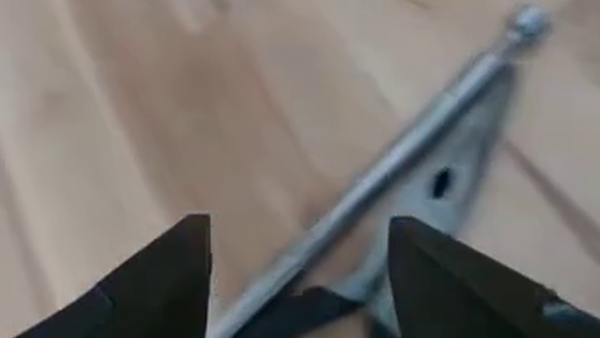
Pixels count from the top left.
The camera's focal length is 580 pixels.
(1) Would the hand remain short of the pliers at (x=432, y=195) following a 2 centimeters forward move along its axis?
Solution: Yes.
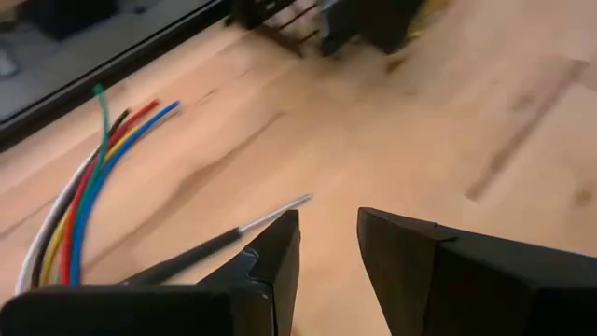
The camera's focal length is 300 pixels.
(2) Would the hand remain short of the silver shaft following a 5.7 centimeters forward move along its axis?
Solution: Yes.
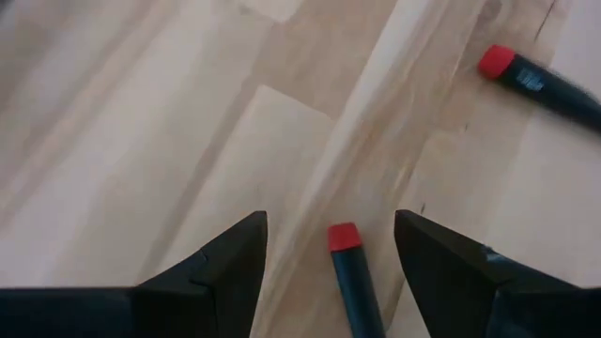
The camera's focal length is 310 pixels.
(3) Would the hand remain short of the red cap at (x=500, y=55) following a 10 centimeters forward move along its axis?
Solution: No.
